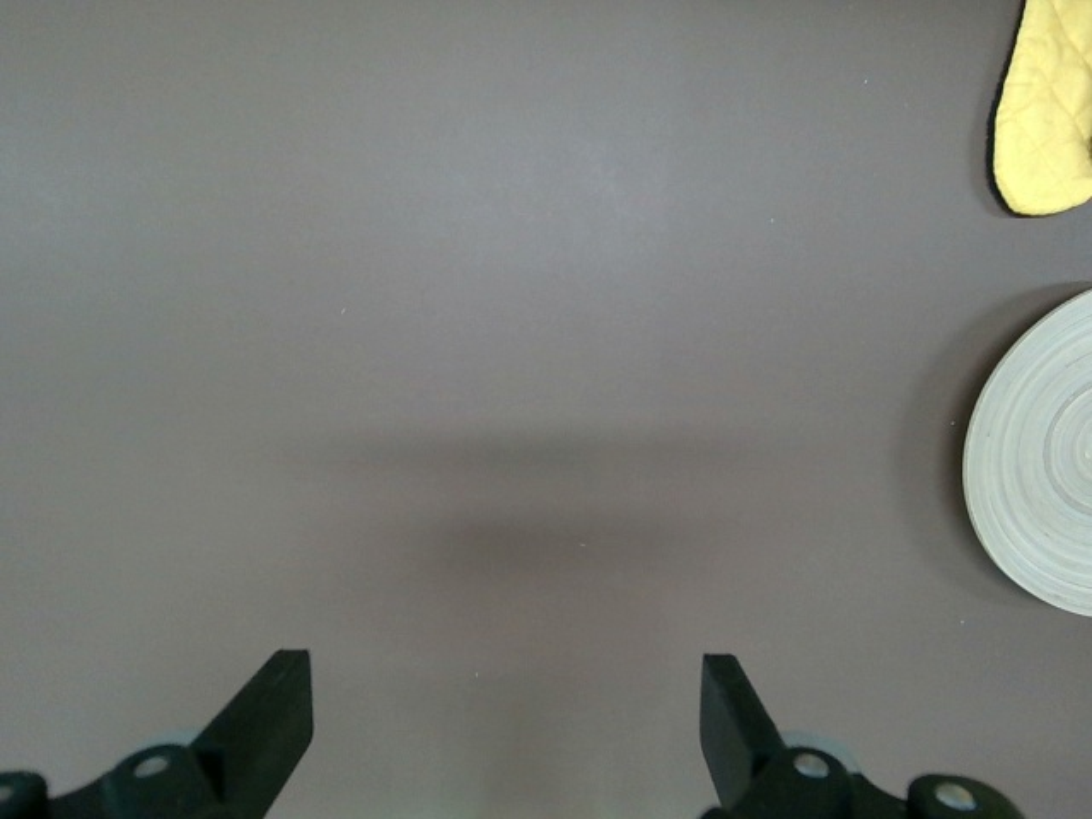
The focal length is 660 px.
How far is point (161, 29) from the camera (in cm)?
52.5
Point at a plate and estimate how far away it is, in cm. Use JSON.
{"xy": [1041, 463], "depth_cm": 57.0}
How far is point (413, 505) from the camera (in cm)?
59.2
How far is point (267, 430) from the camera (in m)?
0.58
